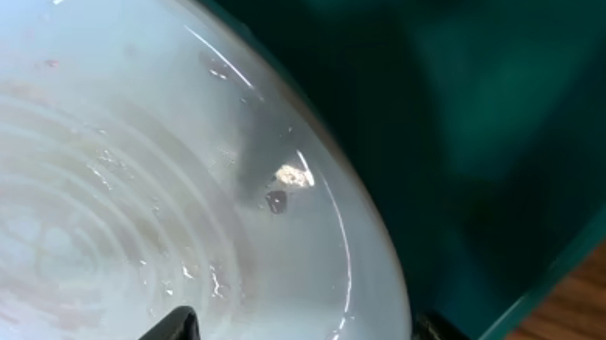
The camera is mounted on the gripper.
I'd like the distance from the camera to the point at (x=303, y=107). Give it in millimetres. No need to be exact. Return JSON.
Answer:
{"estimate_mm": 100}
I want to know how far the point at (x=322, y=100) is from the camera. Give it in millimetres. No need to be exact. Return JSON.
Answer:
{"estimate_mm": 106}
Is the point at (x=432, y=64) nearer to the camera than the point at (x=53, y=193), or the other way round? Return JSON.
Answer:
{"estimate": "point at (x=432, y=64)"}
I need to know if the point at (x=146, y=101) is closer than 60 mm to the camera. Return JSON.
Answer:
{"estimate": false}
Judging by depth only, is the point at (x=216, y=10) nearer to the viewer than the point at (x=264, y=283)? Return JSON.
Answer:
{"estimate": true}
